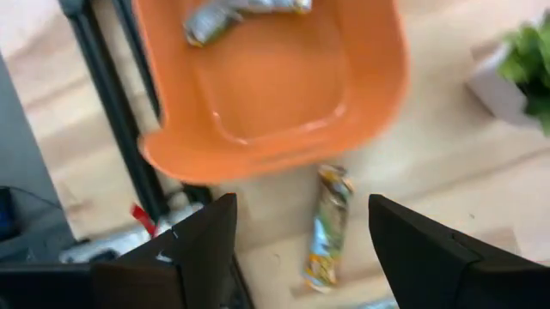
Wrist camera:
[request] How far ahead, along the approach direction, is the orange bin @ (275, 86) from the gripper fingers? [millimeters] A rough figure will do.
[reply] 203 mm
[request] What's the left-right separation from the fingertips to the orange bin @ (275, 86)? [millimeters] A rough figure will do.
[reply] 13 mm left
